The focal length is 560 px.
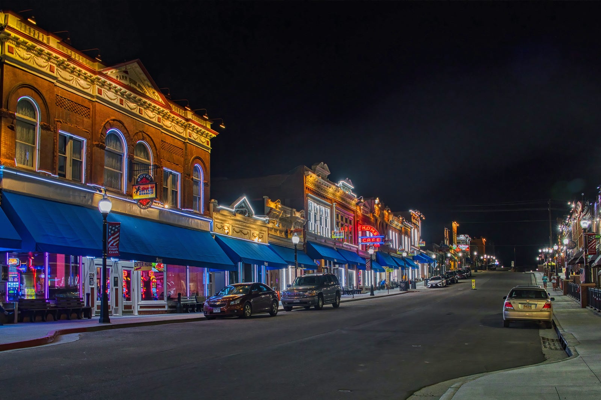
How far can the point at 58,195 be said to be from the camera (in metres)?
22.2

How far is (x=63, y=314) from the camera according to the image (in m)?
21.2

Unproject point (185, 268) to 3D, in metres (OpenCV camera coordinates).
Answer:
(-6.23, 3.74, 30.36)

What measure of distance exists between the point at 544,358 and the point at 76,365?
9.79m

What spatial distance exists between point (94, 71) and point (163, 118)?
19.4 feet

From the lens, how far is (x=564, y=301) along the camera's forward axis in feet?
110

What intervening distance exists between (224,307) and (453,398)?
1640cm

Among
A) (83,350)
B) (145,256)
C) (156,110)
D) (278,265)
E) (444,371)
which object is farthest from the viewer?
(278,265)

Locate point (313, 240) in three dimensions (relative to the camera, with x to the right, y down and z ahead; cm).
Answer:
(114, 354, 4909)

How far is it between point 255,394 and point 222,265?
22638mm

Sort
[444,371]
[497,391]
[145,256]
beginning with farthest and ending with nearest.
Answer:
[145,256], [444,371], [497,391]

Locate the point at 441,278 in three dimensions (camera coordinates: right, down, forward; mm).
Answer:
(16512, 9237, 65688)

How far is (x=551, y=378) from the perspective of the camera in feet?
29.4

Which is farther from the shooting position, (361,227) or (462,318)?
(361,227)

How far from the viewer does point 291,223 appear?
147ft

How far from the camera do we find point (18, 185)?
66.7 ft

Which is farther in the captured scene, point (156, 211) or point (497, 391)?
point (156, 211)

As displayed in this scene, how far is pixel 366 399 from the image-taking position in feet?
26.6

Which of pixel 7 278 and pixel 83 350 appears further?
pixel 7 278

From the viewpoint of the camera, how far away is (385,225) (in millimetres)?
75438

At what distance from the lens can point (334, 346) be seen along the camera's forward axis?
13.5m

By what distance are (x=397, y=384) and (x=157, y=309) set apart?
1996 cm

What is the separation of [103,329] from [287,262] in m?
22.8
